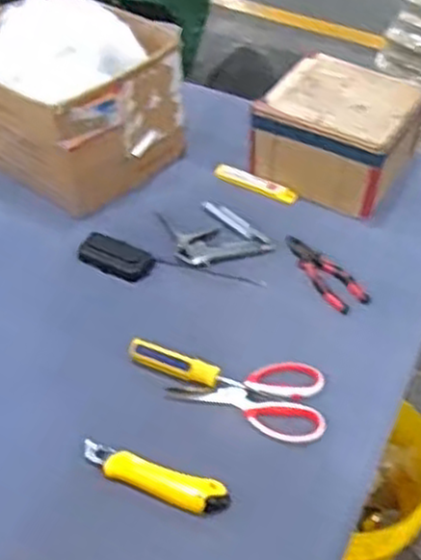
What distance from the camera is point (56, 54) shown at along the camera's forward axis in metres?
1.105

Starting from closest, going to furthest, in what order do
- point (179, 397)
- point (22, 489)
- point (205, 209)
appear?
1. point (22, 489)
2. point (179, 397)
3. point (205, 209)

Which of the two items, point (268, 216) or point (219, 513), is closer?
point (219, 513)

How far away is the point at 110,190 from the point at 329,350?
420mm

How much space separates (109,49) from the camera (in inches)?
44.26

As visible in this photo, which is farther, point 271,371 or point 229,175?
point 229,175

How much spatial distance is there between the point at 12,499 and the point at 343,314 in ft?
1.559

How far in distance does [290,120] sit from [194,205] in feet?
0.631

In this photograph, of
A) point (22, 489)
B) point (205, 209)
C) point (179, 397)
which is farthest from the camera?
point (205, 209)

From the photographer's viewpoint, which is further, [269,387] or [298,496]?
[269,387]

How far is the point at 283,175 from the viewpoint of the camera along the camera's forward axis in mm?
1146

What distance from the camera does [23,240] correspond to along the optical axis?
3.488 feet

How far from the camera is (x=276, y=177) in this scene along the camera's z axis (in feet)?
3.781

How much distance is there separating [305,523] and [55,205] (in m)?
0.588

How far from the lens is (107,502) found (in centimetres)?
79.8

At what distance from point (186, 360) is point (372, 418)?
0.234 metres

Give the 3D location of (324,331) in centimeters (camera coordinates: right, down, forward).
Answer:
(14.9, 6.8, 96.6)

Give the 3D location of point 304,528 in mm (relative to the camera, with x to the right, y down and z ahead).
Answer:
(101, 265, 784)

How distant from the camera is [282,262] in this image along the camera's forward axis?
41.67 inches

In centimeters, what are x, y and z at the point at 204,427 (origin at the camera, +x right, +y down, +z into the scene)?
(-0.6, 17.2, 86.2)

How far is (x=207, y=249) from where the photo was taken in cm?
107.7

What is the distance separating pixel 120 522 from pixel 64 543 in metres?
0.061

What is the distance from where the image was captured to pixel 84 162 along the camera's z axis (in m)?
1.059
